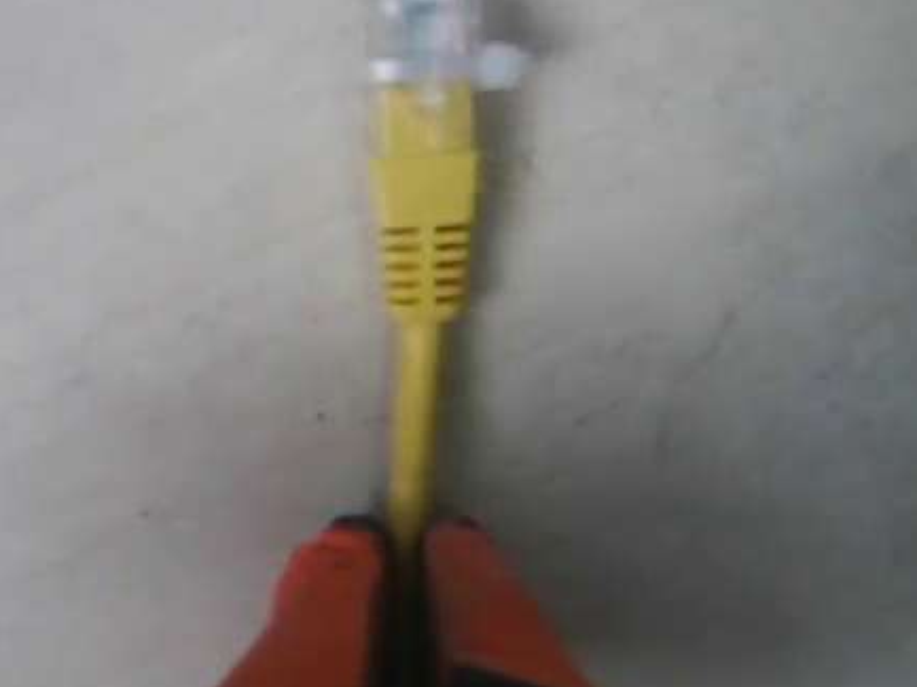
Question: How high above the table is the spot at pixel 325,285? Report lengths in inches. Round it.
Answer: 0 in.

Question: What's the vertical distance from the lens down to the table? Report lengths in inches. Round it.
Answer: 5 in.

